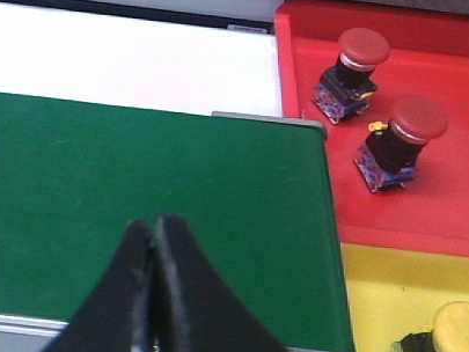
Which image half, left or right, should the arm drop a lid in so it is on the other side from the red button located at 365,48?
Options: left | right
left

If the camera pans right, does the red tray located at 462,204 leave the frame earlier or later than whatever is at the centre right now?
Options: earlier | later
later

